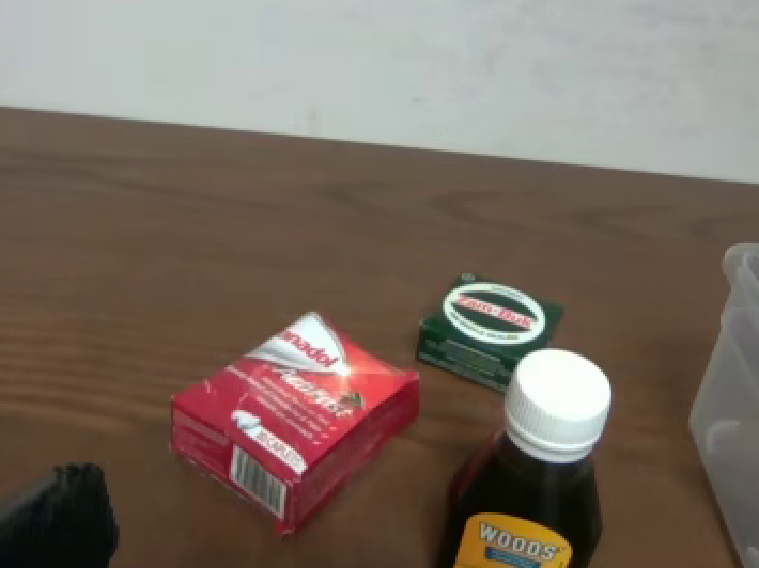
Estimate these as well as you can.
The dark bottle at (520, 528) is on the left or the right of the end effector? Pretty sure it's right.
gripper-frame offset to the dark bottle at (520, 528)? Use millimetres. It's 31mm to the right, 105mm down and 88mm forward.
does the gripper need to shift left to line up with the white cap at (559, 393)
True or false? False.
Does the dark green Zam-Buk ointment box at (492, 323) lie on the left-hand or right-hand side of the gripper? My answer: right.
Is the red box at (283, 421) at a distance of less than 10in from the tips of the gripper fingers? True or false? True.
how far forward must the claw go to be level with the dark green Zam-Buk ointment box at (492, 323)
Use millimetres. About 245mm.
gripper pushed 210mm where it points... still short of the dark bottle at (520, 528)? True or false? False.
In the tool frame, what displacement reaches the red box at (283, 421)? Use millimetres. Measured from the fingertips in the tool frame, the red box at (283, 421) lies 57mm to the left, 114mm down and 151mm forward.
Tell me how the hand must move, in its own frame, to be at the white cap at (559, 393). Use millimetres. Using the gripper's own axes, the move from the fingertips to the white cap at (559, 393) is 40mm to the right, 56mm down and 94mm forward.
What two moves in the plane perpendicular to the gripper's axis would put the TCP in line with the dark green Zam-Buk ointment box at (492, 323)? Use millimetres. Move 36mm to the right and 127mm down.
